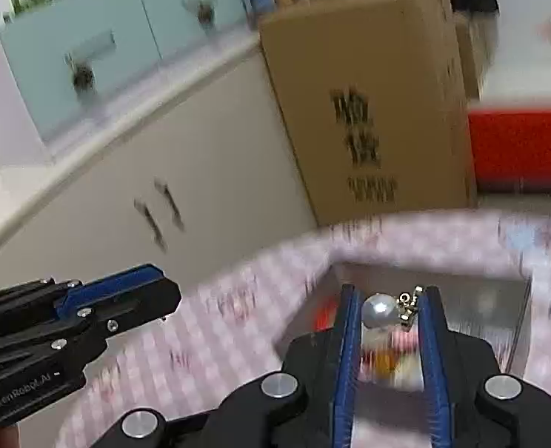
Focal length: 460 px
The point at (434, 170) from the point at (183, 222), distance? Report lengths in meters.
0.636m
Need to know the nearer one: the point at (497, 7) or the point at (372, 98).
the point at (372, 98)
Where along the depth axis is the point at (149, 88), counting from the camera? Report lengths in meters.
1.013m
